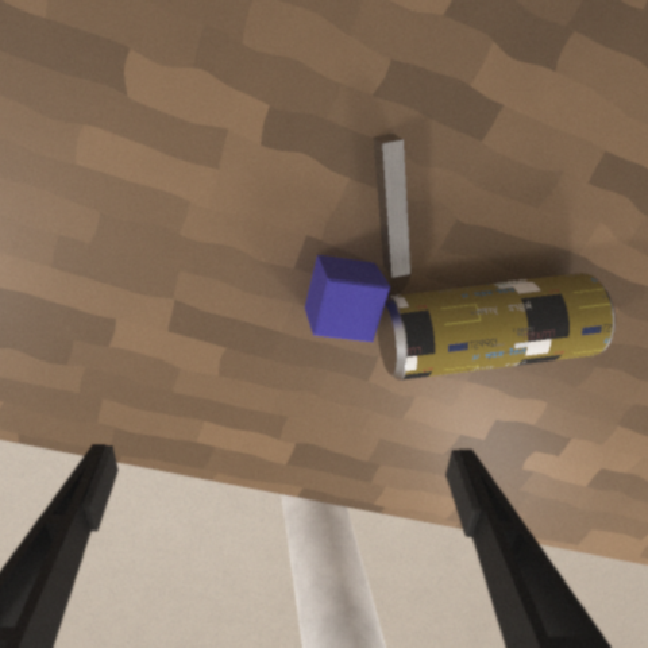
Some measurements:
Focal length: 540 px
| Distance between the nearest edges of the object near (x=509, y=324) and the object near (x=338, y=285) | 0.6 cm |
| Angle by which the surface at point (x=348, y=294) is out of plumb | 90° |
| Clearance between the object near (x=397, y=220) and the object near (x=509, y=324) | 1.3 cm |
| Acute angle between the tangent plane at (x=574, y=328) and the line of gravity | 74° |
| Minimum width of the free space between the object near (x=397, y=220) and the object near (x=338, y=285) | 0.6 cm |
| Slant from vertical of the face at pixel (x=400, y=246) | 90° |
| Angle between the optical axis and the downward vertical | 31° |
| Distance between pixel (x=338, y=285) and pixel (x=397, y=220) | 5.1 cm |
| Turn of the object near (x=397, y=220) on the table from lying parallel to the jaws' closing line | 80° |
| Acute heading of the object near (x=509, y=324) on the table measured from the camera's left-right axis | 2° |
